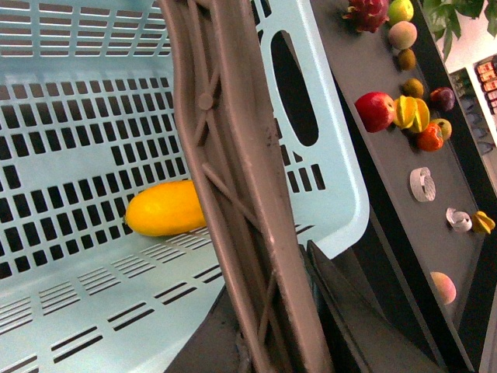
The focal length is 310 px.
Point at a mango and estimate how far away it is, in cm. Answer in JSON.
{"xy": [165, 207], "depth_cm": 29.2}
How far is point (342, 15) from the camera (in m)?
0.846
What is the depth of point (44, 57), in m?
0.288
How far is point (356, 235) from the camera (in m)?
0.258
